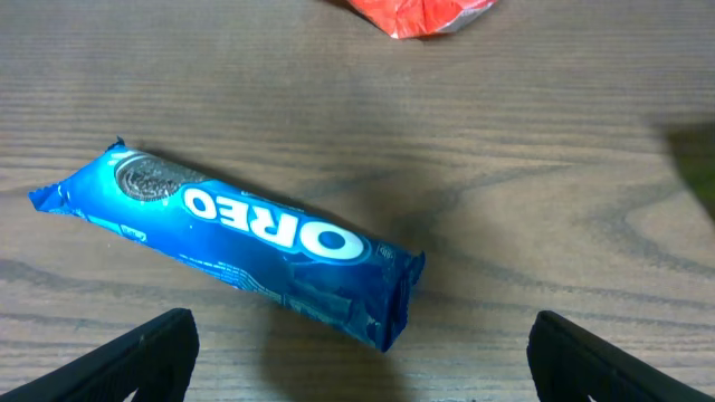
Q: In this wrist-cam shot, is the red packet located at column 408, row 18 on the left or the right side of the fingers?
A: right
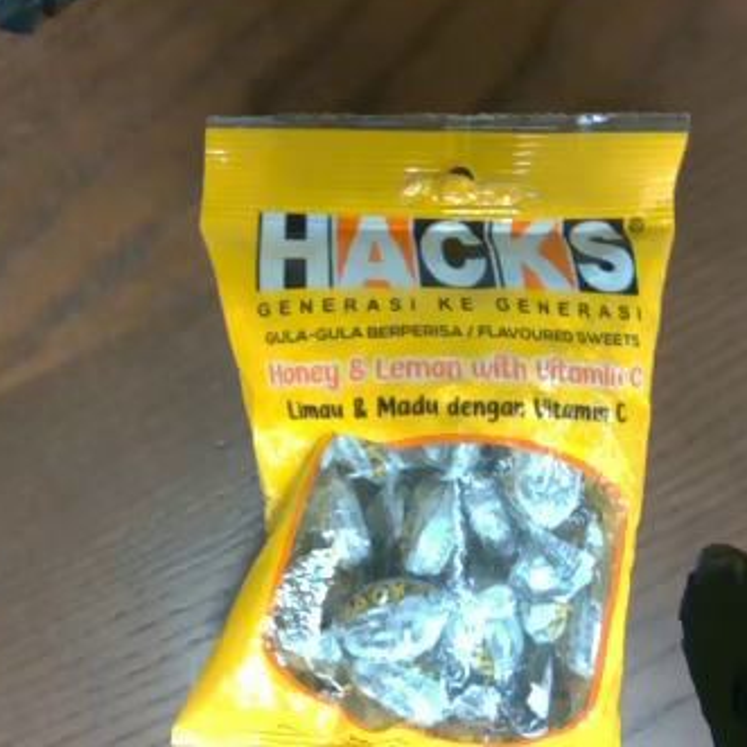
Q: In this wrist-cam shot, is the packet located at column 438, row 249 on the left or the right side of the fingers?
A: right
